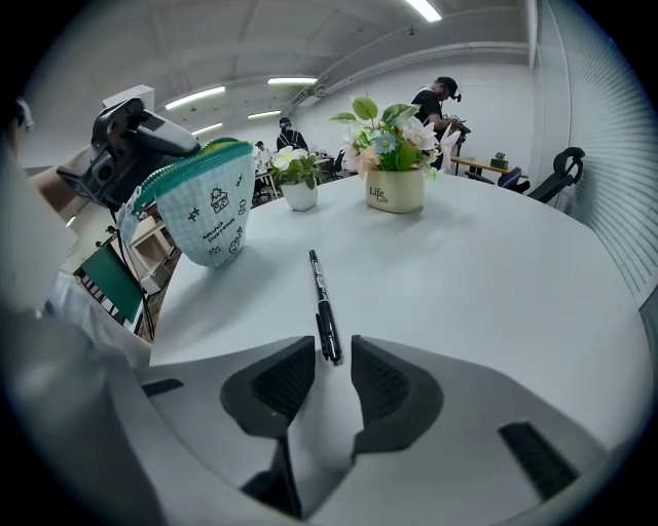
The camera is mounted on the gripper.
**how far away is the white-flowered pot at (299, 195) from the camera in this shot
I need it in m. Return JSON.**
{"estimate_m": 0.341}

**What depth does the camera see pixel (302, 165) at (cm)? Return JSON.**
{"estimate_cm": 30.6}

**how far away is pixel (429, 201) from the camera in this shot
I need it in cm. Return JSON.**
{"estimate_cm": 30.6}

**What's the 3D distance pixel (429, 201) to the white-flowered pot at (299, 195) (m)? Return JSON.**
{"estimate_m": 0.297}

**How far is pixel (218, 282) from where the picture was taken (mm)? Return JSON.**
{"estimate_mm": 198}

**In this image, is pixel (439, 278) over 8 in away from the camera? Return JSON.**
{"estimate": false}

